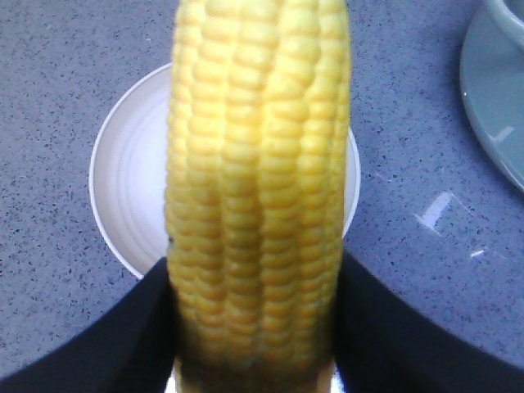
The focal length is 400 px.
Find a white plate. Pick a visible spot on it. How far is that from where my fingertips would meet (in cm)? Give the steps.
Where the fingertips would meet: at (253, 279), depth: about 12.0 cm
White plate: at (127, 179), depth: about 29.8 cm
Forward = object depth - fingertip depth = 29.8 - 12.0 = 17.8 cm
Right of the fingertips: about -9.2 cm
Down from the fingertips: about -3.0 cm
Straight-line distance = sqrt(forward^2 + right^2 + down^2) = sqrt(17.8^2 + (-9.2)^2 + (-3.0)^2) = 20.3 cm
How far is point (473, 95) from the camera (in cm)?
29.8
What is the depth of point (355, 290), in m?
0.09
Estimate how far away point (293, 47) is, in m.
0.08
